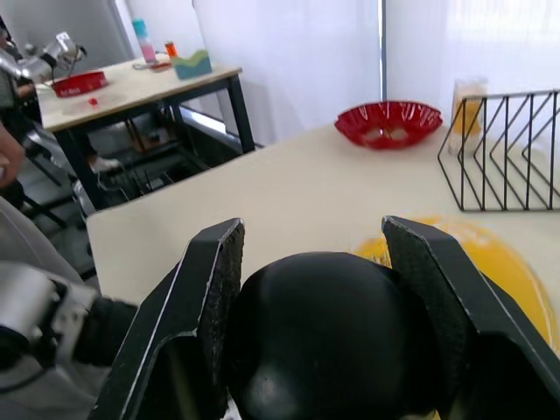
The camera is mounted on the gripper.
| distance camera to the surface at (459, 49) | 0.78 metres |
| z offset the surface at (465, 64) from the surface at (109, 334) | 0.49 metres |
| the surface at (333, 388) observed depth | 0.06 metres |
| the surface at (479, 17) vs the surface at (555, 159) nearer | the surface at (555, 159) |
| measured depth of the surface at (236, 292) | 0.08 metres |
